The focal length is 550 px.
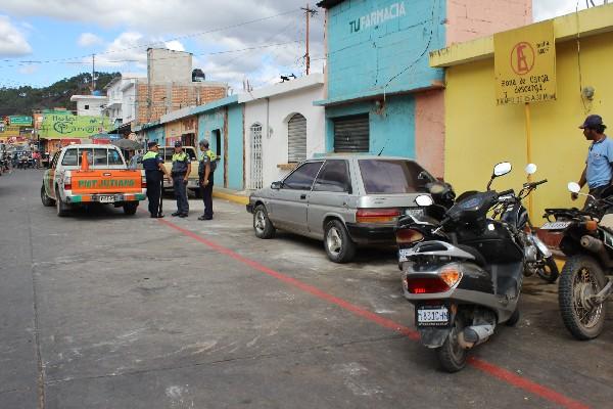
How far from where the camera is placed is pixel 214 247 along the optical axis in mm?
8742

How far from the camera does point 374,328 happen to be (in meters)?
4.76

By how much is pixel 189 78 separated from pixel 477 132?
117 feet

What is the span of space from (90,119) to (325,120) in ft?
190

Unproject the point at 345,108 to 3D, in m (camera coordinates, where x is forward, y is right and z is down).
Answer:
(13.52, 0.97, -2.35)

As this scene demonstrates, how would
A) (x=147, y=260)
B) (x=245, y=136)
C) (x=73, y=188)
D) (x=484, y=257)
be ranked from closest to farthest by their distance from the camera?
1. (x=484, y=257)
2. (x=147, y=260)
3. (x=73, y=188)
4. (x=245, y=136)

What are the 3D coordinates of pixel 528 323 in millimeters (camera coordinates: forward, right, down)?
(4965, 2006, 1074)

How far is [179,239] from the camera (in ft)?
31.4

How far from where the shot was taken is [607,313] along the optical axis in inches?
207

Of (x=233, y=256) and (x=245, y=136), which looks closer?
(x=233, y=256)

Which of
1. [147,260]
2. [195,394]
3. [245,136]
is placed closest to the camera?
[195,394]

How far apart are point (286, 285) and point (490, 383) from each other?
9.87ft

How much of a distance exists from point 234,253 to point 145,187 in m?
6.04

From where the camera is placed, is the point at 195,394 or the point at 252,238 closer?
the point at 195,394

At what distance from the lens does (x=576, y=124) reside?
8.02 meters

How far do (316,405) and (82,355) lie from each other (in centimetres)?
189

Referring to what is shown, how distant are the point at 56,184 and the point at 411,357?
1071 centimetres

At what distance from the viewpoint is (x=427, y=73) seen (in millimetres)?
10914

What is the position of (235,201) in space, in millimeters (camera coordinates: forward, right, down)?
(17344, -2239, -81)

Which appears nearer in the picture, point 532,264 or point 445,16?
point 532,264

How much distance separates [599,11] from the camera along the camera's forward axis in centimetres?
728

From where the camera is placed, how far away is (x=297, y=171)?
29.0ft

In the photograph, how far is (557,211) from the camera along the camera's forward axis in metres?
4.78
